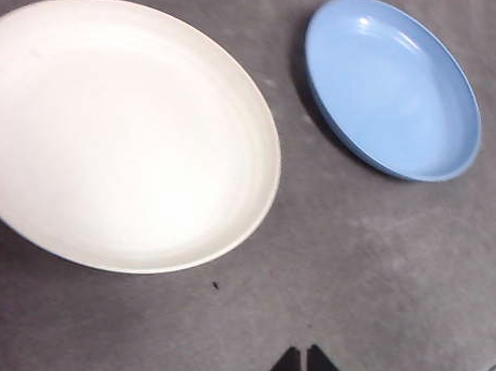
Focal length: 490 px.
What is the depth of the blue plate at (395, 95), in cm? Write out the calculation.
Real size ≈ 20.0 cm
Edges: (315, 14), (467, 167)
Size in pixels = √((467 − 315)² + (167 − 14)²) = 216 px
Depth = focal length × real size / size in pixels = 490 × 20.0 / 216 = 45.4 cm
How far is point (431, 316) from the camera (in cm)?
40.9
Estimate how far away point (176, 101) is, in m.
0.36
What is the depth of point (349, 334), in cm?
36.5
